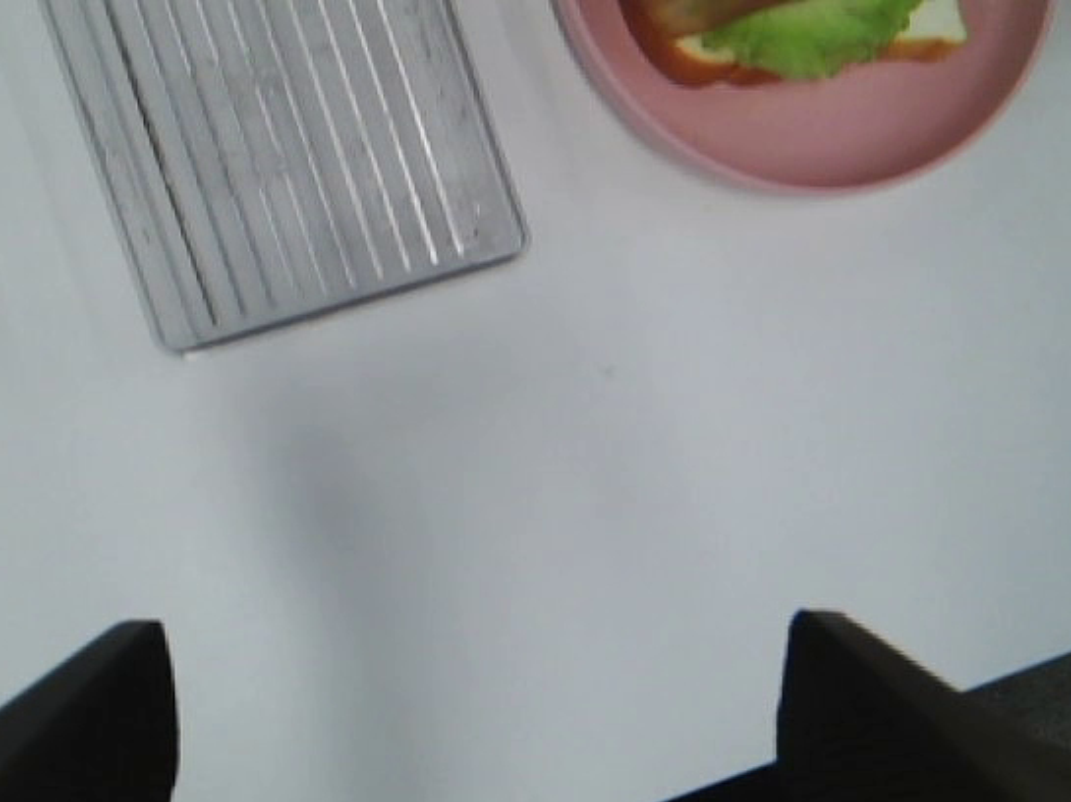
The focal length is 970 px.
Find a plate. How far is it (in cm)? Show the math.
Pixel: (869, 126)
Opposite edges: (604, 95), (1011, 95)
Apparent size = 1011 - 604 = 407 px
True size ≈ 16.1 cm
Distance = focal length · true size / apparent size = 970 · 16.1 / 407 = 38.4 cm
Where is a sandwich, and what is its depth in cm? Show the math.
Pixel: (700, 40)
Opposite edges: (639, 43), (961, 43)
Apparent size = 961 - 639 = 322 px
True size ≈ 13.1 cm
Distance = focal length · true size / apparent size = 970 · 13.1 / 322 = 39.5 cm
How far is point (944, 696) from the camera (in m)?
0.095
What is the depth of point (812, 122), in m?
0.402
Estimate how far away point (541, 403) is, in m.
0.388
